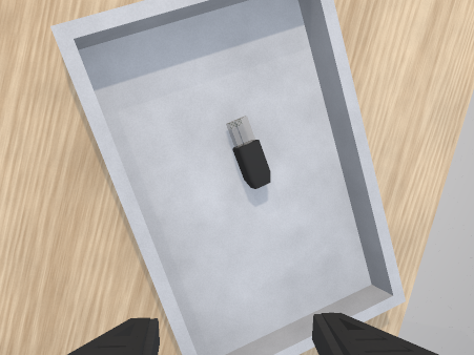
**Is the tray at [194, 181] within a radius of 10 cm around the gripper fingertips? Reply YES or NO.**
NO.

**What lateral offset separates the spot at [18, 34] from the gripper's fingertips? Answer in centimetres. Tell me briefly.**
10.3 cm to the left, more or less.

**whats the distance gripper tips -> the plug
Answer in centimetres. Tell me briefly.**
I estimate 14.2 cm.

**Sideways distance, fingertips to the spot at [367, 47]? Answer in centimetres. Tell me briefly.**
Around 10.0 cm to the right.

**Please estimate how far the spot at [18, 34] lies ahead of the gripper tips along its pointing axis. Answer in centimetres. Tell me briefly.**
13.7 cm in the pointing direction.

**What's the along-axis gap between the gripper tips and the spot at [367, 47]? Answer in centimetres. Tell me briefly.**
Approx. 18.5 cm.

